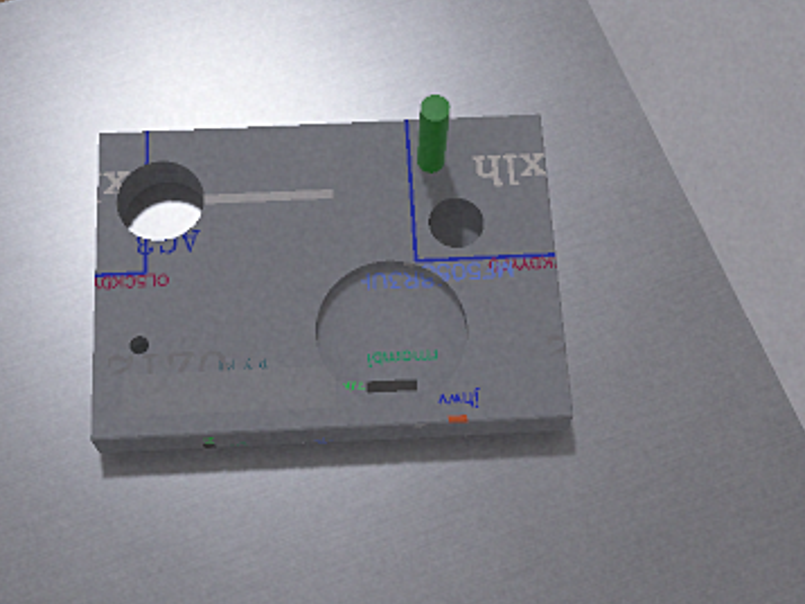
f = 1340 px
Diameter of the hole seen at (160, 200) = 2.3 cm
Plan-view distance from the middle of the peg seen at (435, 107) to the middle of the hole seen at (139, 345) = 9.2 cm
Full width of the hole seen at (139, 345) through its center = 0.5 cm
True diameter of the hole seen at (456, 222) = 1.5 cm
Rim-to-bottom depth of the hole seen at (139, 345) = 0.5 cm
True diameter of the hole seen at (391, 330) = 3.9 cm
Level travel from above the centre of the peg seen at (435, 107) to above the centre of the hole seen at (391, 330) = 5.0 cm
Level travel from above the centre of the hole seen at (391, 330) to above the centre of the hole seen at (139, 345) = 6.4 cm
